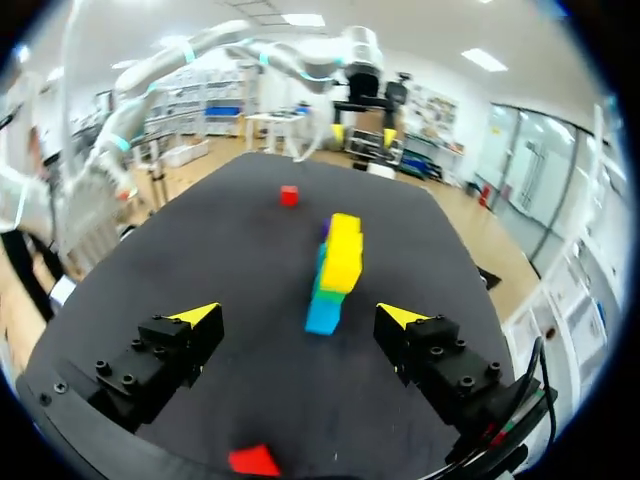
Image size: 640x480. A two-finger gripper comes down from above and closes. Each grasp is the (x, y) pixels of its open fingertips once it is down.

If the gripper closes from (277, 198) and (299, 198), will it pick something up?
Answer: Yes

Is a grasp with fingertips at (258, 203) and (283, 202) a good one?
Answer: No

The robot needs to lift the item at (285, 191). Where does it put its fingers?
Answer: [[276, 199], [300, 199]]

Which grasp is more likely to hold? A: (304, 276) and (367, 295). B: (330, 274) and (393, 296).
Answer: A

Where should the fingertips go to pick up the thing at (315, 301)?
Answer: [[315, 258], [362, 269]]

